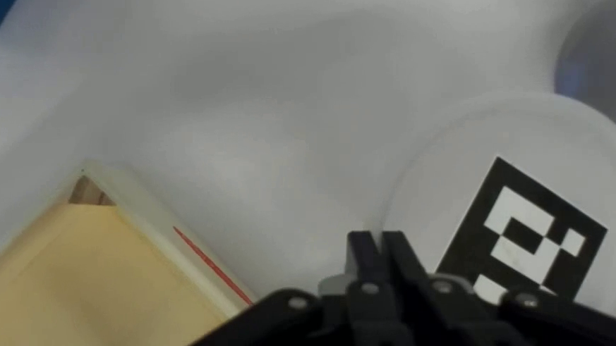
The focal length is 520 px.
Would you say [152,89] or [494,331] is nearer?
[494,331]

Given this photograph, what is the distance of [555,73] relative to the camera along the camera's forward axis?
0.892 feet

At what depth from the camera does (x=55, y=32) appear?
23.3 centimetres

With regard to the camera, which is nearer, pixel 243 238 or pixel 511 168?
pixel 511 168

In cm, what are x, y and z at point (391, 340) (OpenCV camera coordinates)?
(1.6, 3.2, 9.9)

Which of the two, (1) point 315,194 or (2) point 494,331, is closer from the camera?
(2) point 494,331

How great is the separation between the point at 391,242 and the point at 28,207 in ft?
0.562

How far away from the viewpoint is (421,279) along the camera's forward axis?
0.134 meters

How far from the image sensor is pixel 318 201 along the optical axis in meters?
0.254

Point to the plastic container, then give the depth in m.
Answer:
[603,68], 0.251 m

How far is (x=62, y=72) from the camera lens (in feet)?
0.767

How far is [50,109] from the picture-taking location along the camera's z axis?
0.766 feet

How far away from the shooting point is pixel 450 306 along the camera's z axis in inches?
4.70

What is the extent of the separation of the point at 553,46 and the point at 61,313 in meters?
0.274

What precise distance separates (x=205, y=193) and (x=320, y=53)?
87mm

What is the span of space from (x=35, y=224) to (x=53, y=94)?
0.257 feet

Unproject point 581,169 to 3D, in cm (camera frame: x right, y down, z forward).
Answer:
(9.5, -0.1, 18.6)

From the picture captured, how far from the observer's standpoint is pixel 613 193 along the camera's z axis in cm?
18.7
